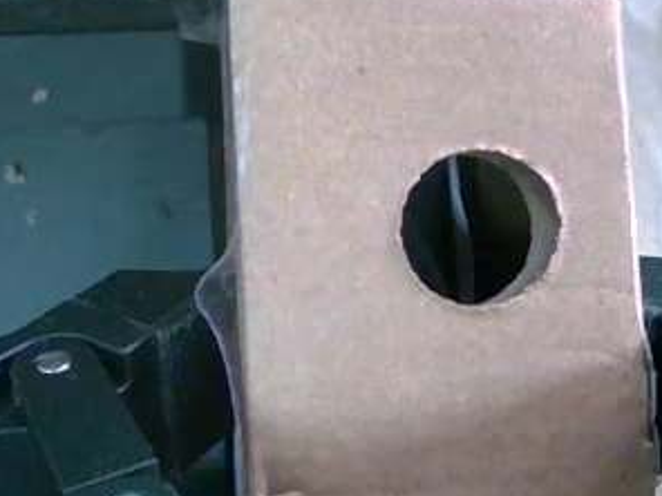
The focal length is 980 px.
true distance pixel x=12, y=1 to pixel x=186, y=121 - 0.114 meters
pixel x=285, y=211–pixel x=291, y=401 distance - 0.022 meters
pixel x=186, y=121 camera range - 0.455 meters
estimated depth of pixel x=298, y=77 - 0.115 meters
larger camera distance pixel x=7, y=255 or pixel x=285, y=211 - pixel x=7, y=255
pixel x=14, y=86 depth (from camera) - 0.421 meters
